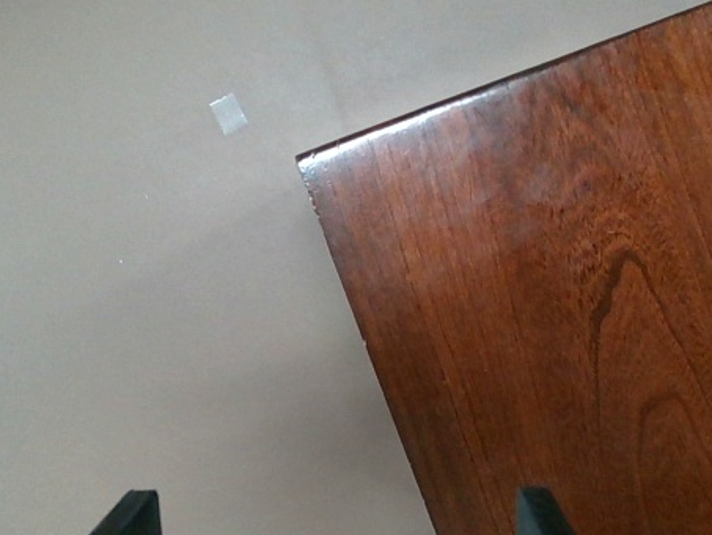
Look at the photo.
**How far apart are pixel (x=107, y=312) and pixel (x=55, y=126) in real space, point to point? [inches] Leave out the unit.**
6.8

**Pixel (x=417, y=8) to pixel (x=354, y=512), how far? [inches] Leave out the unit.**
18.4

**Tell me the distance between the camera and pixel (x=107, y=312). [inches] Leave out the unit.**
22.2

